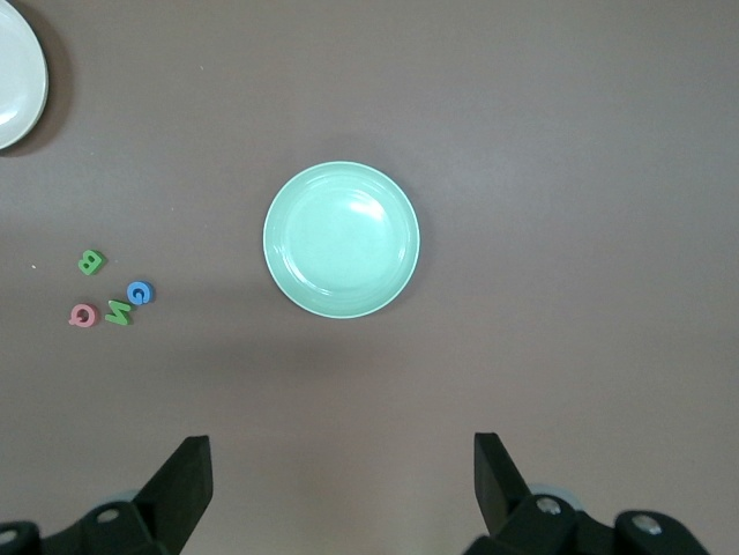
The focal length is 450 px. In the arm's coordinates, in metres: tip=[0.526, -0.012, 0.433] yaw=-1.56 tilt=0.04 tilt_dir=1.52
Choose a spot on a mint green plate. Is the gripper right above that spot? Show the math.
Mint green plate: pixel (342, 237)
Where the gripper would land: (375, 287)
Gap right in the image: about -0.042 m
Gap up in the image: about 0.066 m
Image right, in the arm's axes = (cos(yaw), sin(yaw)) = (cos(-1.56), sin(-1.56)) = (0.011, -1.000)
Image up, in the arm's axes = (-sin(yaw), cos(yaw)) = (1.000, 0.011)
Move = gap right * image right + gap up * image up = -0.042 * (0.011, -1.000) + 0.066 * (1.000, 0.011) = (0.066, 0.043) m
Goal = tip + move = (0.526, -0.012) + (0.066, 0.043) = (0.592, 0.031) m
Length of the move = sqrt(0.066^2 + 0.043^2) = 0.079 m
Lined up (within 0.02 m)? 0.079 >= 0.02, so no
